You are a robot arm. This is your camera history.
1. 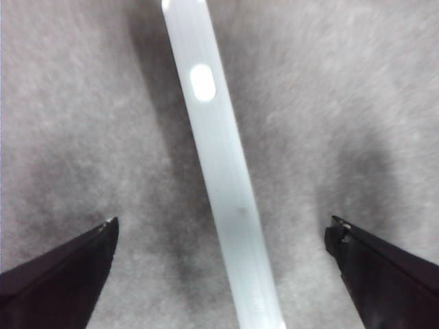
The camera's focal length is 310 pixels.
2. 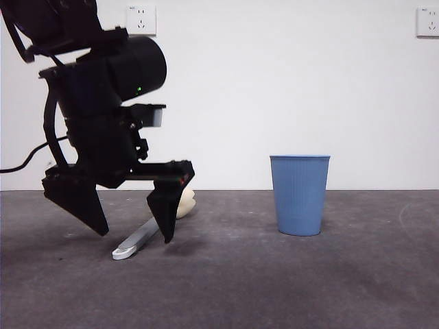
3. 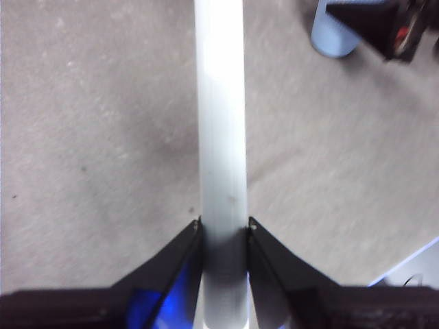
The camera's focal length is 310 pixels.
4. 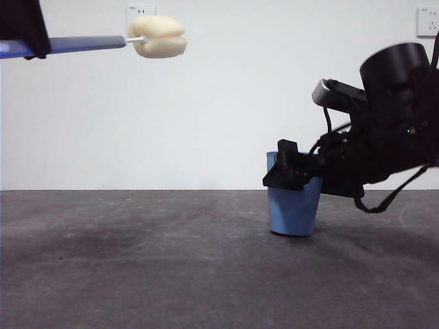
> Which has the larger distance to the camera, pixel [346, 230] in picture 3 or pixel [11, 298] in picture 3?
pixel [346, 230] in picture 3
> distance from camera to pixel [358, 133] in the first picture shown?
15 cm
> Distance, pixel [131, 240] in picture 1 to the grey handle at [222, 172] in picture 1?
5 cm
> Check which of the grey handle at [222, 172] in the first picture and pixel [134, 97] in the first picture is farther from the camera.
pixel [134, 97] in the first picture
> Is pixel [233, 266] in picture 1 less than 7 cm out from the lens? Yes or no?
no
